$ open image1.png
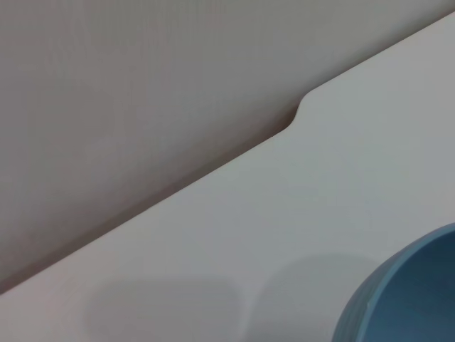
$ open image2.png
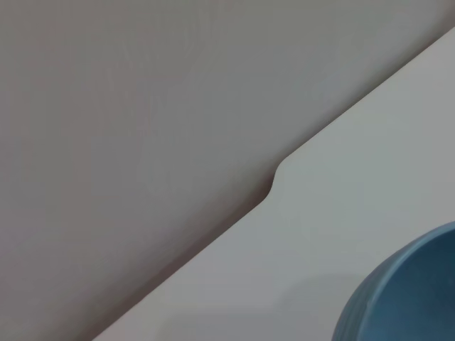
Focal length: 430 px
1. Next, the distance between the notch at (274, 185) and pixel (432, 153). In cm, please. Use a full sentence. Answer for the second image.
Between the notch at (274, 185) and pixel (432, 153), the distance is 17.3 cm.
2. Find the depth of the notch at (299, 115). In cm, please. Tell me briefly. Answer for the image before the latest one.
The notch at (299, 115) sits 43.0 cm from the camera.
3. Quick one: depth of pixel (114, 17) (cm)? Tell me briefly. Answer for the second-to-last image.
Pixel (114, 17) is at a depth of 25.5 cm.
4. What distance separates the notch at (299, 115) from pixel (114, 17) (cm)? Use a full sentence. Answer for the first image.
A straight line from the notch at (299, 115) to pixel (114, 17) would be 22.6 cm long.
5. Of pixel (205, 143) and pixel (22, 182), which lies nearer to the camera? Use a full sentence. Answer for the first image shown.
Comparing how far pixel (205, 143) and pixel (22, 182) are from the camera, the nearer is pixel (22, 182).
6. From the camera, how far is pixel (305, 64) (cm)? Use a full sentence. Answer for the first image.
Seen from the camera, pixel (305, 64) lies at a depth of 42.8 cm.
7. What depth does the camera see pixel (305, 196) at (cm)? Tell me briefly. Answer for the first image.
The picture puts pixel (305, 196) at a depth of 36.5 cm.
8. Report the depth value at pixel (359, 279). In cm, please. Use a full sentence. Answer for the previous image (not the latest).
The estimated depth of pixel (359, 279) from the camera is 31.7 cm.
